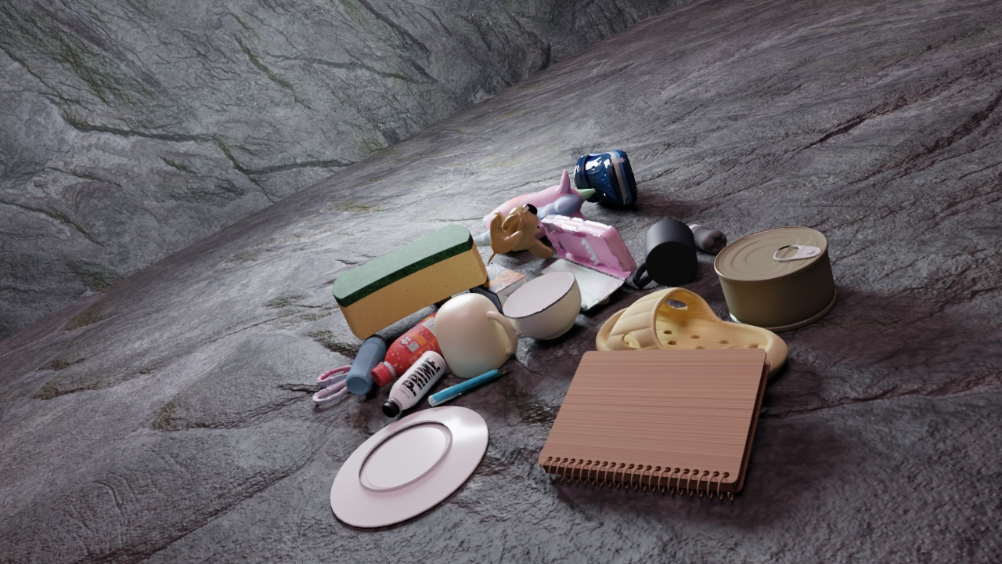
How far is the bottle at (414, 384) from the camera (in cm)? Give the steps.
Edge pixels: (384, 414), (442, 356)
Physical span ≈ 11.4 cm
Apparent span = √((442 - 384)² + (414 - 356)²) = 82 px
Focal length ≈ 720 px
Depth = focal length × physical span / apparent span = 720 × 11.4 / 82 = 100.1 cm
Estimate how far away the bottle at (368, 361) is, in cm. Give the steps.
Edge pixels: (377, 335), (354, 394)
Physical span ≈ 9.8 cm
Apparent span = √((377 - 354)² + (394 - 335)²) = 63 px
Depth = focal length × physical span / apparent span = 720 × 9.8 / 63 = 112.0 cm
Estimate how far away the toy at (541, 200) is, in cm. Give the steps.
Edge pixels: (478, 246), (590, 188)
Physical span ≈ 23.6 cm
Apparent span = √((590 - 478)² + (246 - 188)²) = 126 px
Depth = focal length × physical span / apparent span = 720 × 23.6 / 126 = 134.9 cm
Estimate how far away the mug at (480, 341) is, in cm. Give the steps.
Edge pixels: (461, 294), (488, 371)
Physical span ≈ 11.5 cm
Apparent span = √((488 - 461)² + (371 - 294)²) = 82 px
Depth = focal length × physical span / apparent span = 720 × 11.5 / 82 = 101.0 cm
